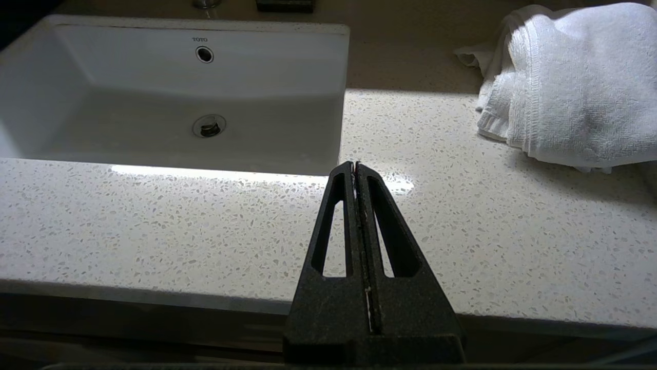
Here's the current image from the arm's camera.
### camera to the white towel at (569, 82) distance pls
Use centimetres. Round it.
26 centimetres.

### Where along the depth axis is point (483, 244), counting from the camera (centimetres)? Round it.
25 centimetres.

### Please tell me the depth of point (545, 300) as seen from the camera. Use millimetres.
220 millimetres.

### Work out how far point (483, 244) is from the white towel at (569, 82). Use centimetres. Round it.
15 centimetres.

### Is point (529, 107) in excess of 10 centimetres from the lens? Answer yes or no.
Yes.

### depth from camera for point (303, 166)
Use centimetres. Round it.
49 centimetres.

